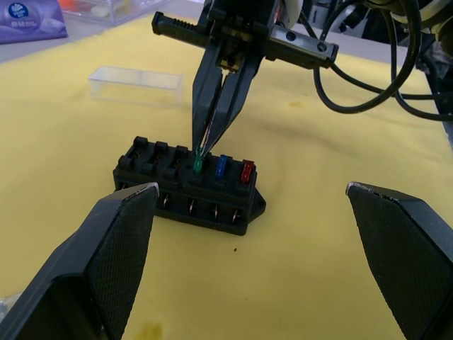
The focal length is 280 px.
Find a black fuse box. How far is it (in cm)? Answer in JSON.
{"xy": [208, 200], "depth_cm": 17.5}
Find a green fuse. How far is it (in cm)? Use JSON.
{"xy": [199, 161], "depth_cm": 17.8}
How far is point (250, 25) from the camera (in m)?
0.17
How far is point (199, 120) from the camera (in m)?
0.17
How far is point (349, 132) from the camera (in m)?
0.30
